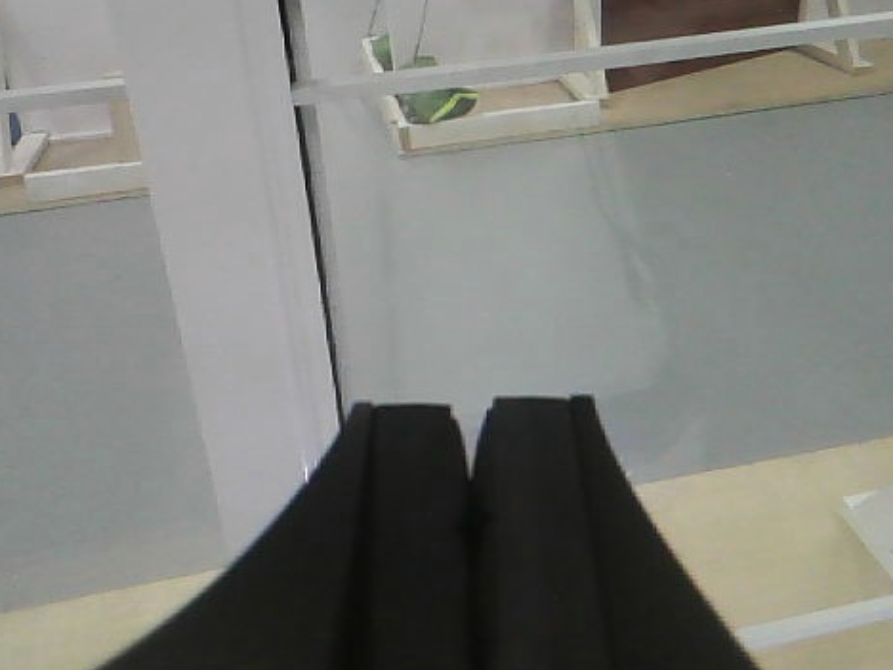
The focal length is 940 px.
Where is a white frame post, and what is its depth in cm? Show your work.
Pixel: (216, 174)
Edges: (147, 183), (298, 149)
Size in the image = √((298 - 147)² + (183 - 149)²) = 155 px
Actual size ≈ 7.5 cm
Distance = focal length × actual size / size in the image = 940 × 7.5 / 155 = 45.5 cm
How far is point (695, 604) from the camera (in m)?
0.083
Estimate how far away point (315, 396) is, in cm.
53.2
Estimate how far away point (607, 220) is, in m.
0.545
